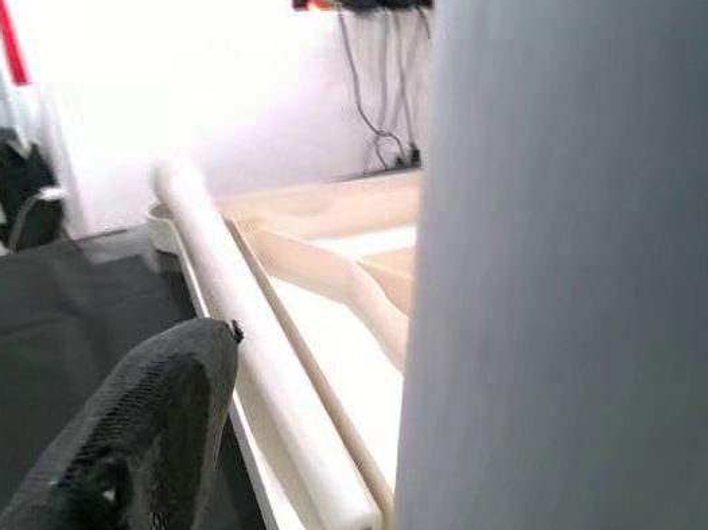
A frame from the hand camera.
How far does pixel (x=568, y=400) lie from the point of view of this shot, in meters? Round it. Format: JSON
Answer: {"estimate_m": 0.06}
Give the 3D distance separating pixel (x=84, y=342) and pixel (x=67, y=447). (in meters) Round it. Format: JSON
Answer: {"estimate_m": 0.35}
How far back from the lens is pixel (x=84, y=342), in meters? Round it. Format: JSON
Answer: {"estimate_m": 0.38}
How far from the camera would you say pixel (x=67, y=447) is, in meters? Round it. Format: JSON
Answer: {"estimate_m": 0.06}
How far is pixel (x=185, y=470) from me, looking through this camera, in meters? Round it. Format: JSON
Answer: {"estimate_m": 0.07}
How far does the camera sit from pixel (x=142, y=384), in meters? Round it. Format: JSON
Answer: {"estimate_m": 0.07}
